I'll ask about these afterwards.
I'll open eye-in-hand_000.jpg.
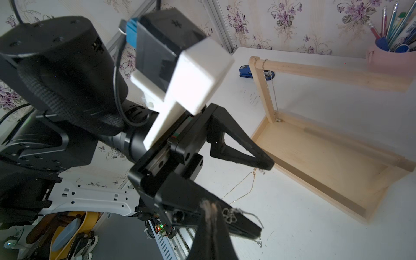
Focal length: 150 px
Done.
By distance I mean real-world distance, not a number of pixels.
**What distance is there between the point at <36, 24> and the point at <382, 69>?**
Roughly 24.1 inches.

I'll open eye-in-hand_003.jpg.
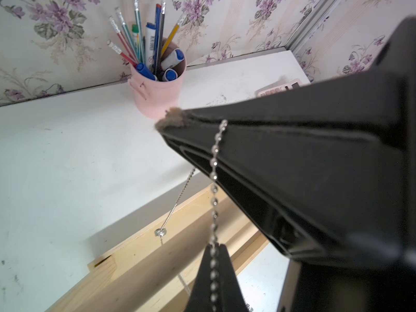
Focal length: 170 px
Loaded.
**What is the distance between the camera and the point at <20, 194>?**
Somewhere near 11.2 inches.

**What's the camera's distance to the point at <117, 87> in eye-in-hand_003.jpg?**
Its depth is about 15.0 inches.

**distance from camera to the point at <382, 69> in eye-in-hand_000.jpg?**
Depth: 14.0 inches.

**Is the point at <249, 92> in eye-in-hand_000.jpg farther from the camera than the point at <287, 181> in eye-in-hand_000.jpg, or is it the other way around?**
Probably the point at <249, 92> in eye-in-hand_000.jpg.

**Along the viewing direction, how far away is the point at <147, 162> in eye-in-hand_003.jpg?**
13.9 inches or so.

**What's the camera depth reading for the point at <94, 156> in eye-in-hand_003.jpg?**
Its depth is about 13.0 inches.

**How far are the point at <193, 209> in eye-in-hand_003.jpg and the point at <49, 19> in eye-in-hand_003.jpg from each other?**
Roughly 14.2 inches in a straight line.

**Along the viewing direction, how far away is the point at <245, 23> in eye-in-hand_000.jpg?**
Roughly 26.4 inches from the viewpoint.

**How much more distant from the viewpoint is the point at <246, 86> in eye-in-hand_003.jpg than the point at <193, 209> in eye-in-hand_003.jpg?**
Approximately 5.7 inches.

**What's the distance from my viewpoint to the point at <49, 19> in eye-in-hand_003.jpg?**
The camera is 10.4 inches from the point at <49, 19> in eye-in-hand_003.jpg.

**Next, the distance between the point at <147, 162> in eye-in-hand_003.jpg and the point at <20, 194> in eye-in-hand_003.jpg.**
Close to 7.4 inches.

